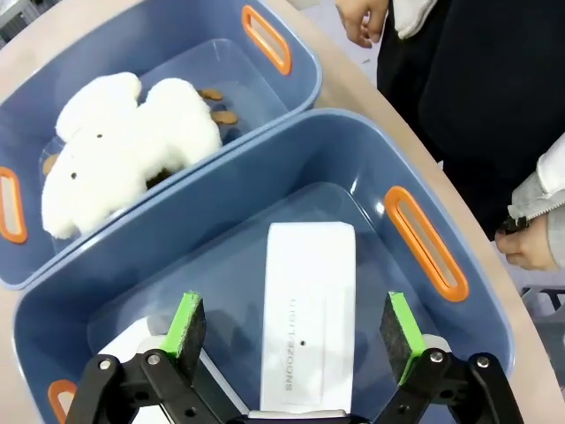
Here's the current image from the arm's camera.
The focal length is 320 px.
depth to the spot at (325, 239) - 171mm
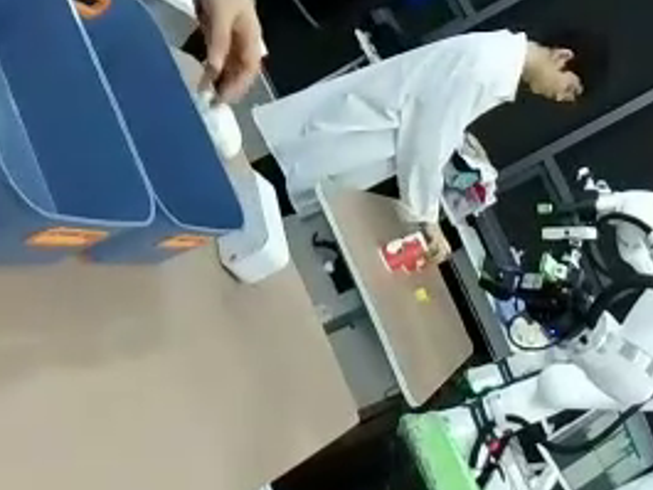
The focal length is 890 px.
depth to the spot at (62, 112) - 717mm
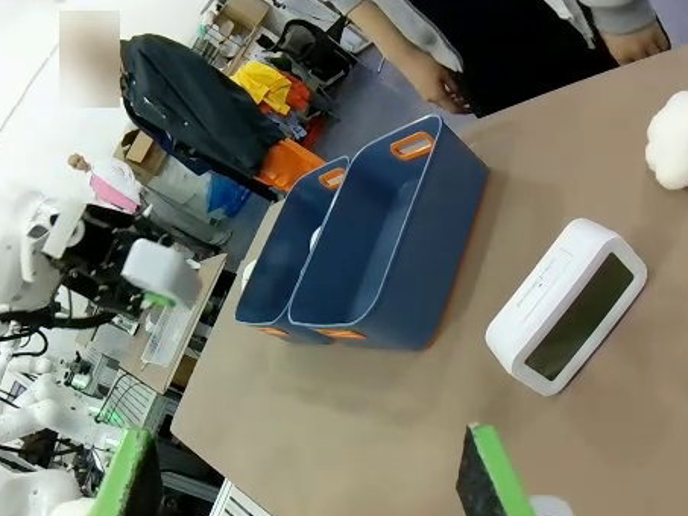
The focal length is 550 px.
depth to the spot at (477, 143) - 717mm
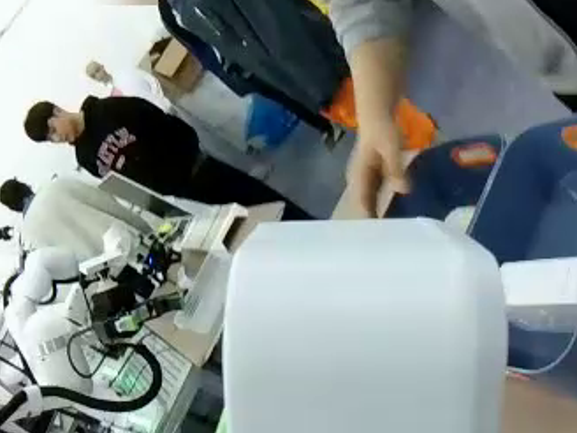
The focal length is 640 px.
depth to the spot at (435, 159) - 864mm
